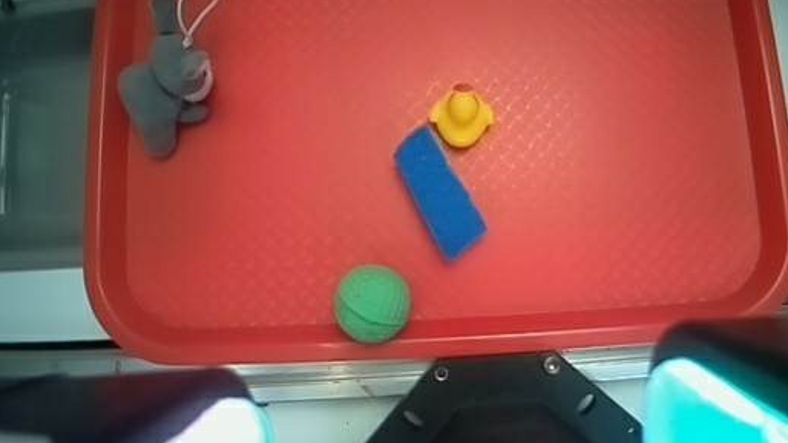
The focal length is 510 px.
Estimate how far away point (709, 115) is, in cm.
30.8
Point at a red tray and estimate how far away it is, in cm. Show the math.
Pixel: (773, 127)
Opposite edges: (89, 127), (781, 85)
Size in pixels = √((781 - 89)² + (127 - 85)²) = 693 px
True size ≈ 41.2 cm
Distance from the camera = focal length · true size / size in pixels = 510 · 41.2 / 693 = 30.3 cm
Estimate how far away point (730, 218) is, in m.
0.302
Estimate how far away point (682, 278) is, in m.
0.298
